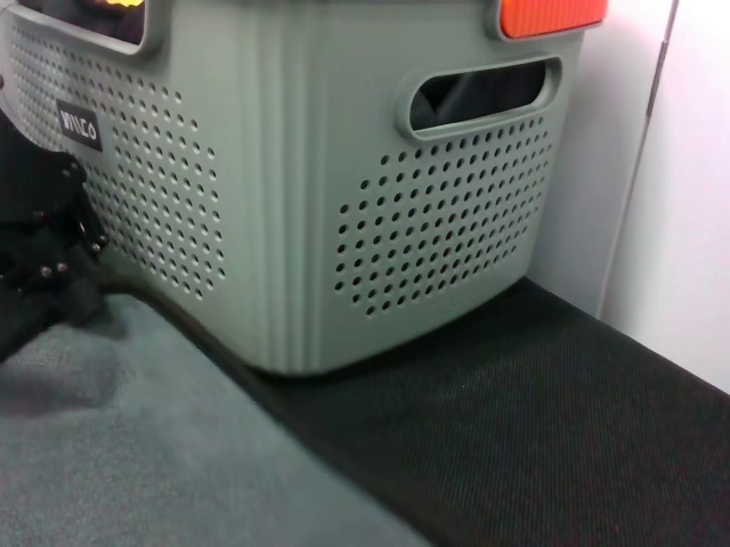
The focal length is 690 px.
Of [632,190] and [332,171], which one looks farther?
[632,190]

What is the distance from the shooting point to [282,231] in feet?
1.004

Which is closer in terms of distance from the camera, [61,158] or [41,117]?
[61,158]

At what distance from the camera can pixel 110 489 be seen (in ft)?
0.908

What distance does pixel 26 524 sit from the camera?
0.257m

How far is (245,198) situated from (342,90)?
0.066m

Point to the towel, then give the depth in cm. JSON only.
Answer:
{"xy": [138, 445], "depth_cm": 30.2}

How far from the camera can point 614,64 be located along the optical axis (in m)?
0.440

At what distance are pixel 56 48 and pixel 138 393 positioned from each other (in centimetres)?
19.5

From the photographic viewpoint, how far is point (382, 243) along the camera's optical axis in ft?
1.095

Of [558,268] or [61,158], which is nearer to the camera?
[61,158]

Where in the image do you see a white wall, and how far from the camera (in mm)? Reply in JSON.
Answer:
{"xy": [672, 182], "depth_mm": 426}

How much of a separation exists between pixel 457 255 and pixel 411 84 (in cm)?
11.4

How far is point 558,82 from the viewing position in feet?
1.235

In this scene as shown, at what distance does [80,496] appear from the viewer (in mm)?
272

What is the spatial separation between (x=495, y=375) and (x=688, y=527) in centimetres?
11.9

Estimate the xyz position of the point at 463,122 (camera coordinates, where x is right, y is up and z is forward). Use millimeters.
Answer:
(43, 73, 331)

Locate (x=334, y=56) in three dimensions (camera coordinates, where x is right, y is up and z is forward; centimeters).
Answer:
(-1.5, 8.5, 26.8)

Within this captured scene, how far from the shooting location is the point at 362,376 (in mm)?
362

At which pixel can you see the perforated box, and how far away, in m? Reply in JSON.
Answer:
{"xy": [342, 194], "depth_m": 0.304}
